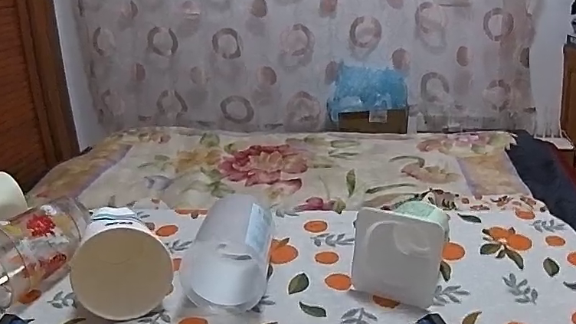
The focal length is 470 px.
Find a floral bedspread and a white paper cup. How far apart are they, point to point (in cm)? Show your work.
Floral bedspread: at (175, 166), depth ≈ 136.3 cm
White paper cup: at (119, 266), depth ≈ 31.2 cm
Offset across the image ≈ 13.7 cm
Depth offset = 136.3 − 31.2 = 105.1 cm
Straight-line distance = √(offset across the image² + depth offset²) = √(13.7² + 105.1²) = 106.0 cm
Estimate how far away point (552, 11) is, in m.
1.679
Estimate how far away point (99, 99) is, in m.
2.431
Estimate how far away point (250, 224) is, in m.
0.329
